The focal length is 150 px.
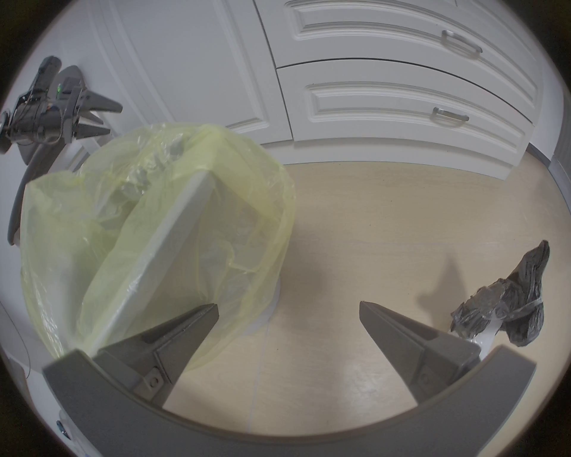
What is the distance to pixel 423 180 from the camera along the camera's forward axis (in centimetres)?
31.2

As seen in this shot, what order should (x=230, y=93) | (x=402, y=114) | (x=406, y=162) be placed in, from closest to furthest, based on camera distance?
1. (x=402, y=114)
2. (x=230, y=93)
3. (x=406, y=162)

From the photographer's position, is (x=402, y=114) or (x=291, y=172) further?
(x=291, y=172)

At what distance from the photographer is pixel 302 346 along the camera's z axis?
20.3 centimetres

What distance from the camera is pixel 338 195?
0.348 m

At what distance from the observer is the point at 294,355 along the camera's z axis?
0.648ft

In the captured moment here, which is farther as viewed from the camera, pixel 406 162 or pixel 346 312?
pixel 406 162

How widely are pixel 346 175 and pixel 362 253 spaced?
0.222m

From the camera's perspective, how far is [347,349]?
185 millimetres

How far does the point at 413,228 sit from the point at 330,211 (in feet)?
0.587

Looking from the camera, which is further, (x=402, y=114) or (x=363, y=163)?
(x=363, y=163)

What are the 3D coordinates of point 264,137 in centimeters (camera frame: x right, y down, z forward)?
(-5.5, -24.8, 37.9)

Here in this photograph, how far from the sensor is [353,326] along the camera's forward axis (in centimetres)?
20.2

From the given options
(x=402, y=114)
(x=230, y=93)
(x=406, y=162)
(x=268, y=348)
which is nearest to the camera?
(x=268, y=348)

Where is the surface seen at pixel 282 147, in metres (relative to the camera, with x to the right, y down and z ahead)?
(-0.009, -0.230, 0.407)

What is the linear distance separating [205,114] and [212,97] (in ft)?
0.187

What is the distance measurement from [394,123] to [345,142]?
131mm

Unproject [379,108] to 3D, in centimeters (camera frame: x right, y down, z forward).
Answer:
(20.7, -26.4, 25.2)

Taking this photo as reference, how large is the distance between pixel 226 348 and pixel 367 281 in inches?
10.77

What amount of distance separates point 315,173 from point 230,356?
0.459m

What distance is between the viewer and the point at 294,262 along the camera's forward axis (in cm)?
28.5

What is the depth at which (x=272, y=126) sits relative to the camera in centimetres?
34.8

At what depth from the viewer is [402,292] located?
0.206m
